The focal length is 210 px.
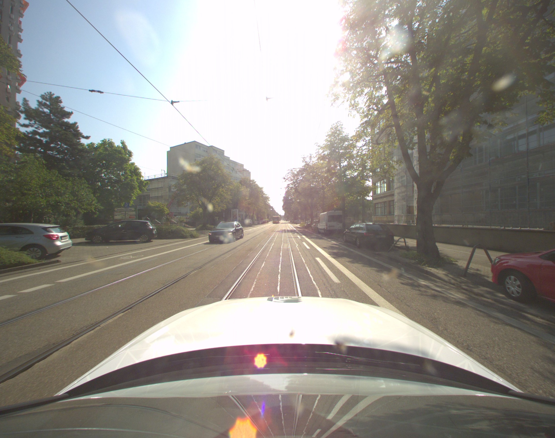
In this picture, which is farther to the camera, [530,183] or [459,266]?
[530,183]

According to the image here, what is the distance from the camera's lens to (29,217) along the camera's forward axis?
15.0m

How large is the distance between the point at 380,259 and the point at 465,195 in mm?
19742

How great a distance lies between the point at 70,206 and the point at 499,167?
3367 cm

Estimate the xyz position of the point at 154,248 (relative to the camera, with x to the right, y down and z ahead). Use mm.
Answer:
(-7109, 1723, 11623)

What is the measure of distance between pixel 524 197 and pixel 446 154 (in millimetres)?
14022

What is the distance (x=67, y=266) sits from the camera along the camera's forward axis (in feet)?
23.8

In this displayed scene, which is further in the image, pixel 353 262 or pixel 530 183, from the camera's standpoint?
pixel 530 183

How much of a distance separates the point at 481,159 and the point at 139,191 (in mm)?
40123

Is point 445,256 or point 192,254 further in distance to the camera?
point 192,254

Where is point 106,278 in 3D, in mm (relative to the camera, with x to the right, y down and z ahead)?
(-4642, 1597, 5506)

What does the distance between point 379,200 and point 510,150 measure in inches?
969

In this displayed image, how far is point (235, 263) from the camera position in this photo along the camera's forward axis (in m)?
7.13

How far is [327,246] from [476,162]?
1669 cm

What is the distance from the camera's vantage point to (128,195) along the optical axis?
87.1 ft

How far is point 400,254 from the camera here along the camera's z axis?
335 inches

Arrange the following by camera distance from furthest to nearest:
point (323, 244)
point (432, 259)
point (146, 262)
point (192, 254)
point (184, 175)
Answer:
1. point (184, 175)
2. point (323, 244)
3. point (192, 254)
4. point (146, 262)
5. point (432, 259)

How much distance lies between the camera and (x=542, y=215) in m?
14.6

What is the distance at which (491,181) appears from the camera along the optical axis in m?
16.7

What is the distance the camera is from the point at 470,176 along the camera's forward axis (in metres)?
20.3

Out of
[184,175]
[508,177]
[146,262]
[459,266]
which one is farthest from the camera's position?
[184,175]

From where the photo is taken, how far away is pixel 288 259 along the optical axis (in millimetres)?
7748

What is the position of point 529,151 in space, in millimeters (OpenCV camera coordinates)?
(16888, -4473, 14133)
